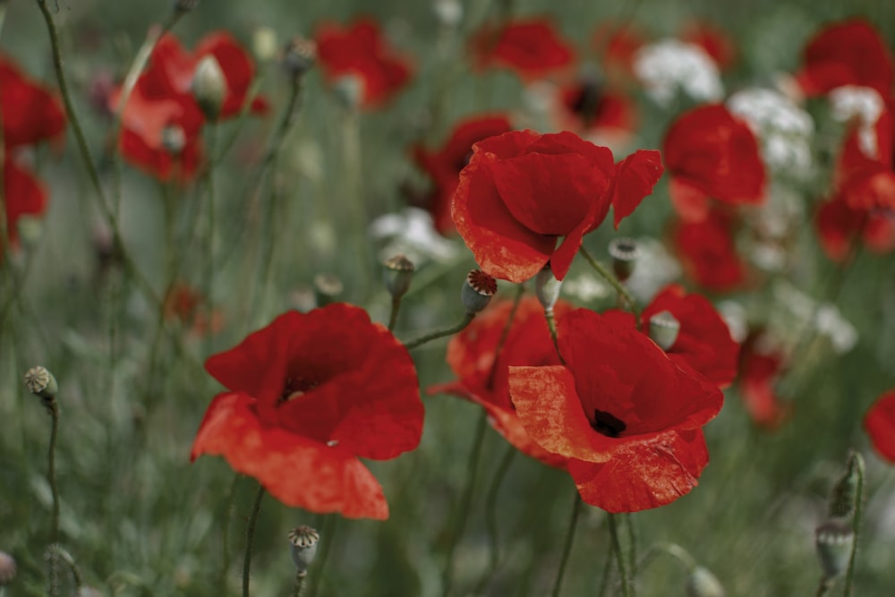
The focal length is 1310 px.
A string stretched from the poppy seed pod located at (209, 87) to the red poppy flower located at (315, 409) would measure fourteen centimetres.
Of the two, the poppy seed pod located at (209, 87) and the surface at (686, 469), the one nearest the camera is the surface at (686, 469).
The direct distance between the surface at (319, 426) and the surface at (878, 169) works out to twenty-six centimetres.
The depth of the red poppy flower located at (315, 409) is thirty-six centimetres.
